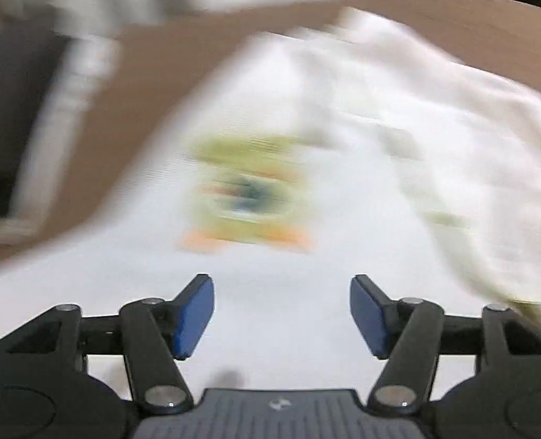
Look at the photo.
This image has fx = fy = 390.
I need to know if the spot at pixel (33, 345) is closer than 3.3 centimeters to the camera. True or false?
False

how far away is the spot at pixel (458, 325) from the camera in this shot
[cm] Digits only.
9.1

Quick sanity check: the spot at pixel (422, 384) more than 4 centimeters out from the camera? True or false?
True

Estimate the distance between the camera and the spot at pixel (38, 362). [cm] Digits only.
6.6

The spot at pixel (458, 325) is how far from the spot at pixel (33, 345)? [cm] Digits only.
10.8

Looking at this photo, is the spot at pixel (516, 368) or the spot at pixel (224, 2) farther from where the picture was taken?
spot at pixel (224, 2)

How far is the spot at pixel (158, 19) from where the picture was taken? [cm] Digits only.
90.3

